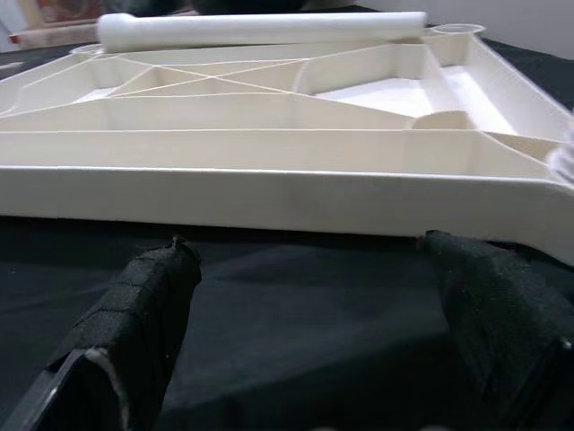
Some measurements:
<question>How far does the spot at <443, 155> lie from the point of view of this shot? Tell me briefly.</question>
<answer>Around 15.9 cm.</answer>
<question>How far does the spot at <63, 289> sit from the spot at <443, 155>? Tell me briefly.</question>
<answer>About 17.6 cm apart.</answer>
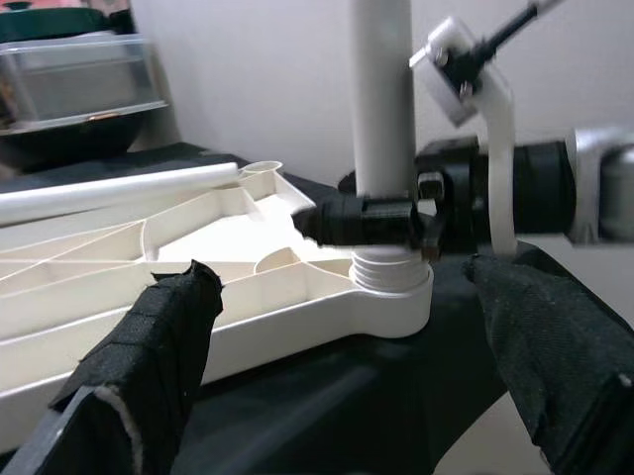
<question>How far does the spot at <59, 330> lie from the point of view of this shot? Tell me briefly.</question>
<answer>Around 22.4 cm.</answer>
<question>How far does the spot at <499, 292> sit from the spot at <500, 337>? Tell me briefly.</question>
<answer>About 1.0 cm apart.</answer>
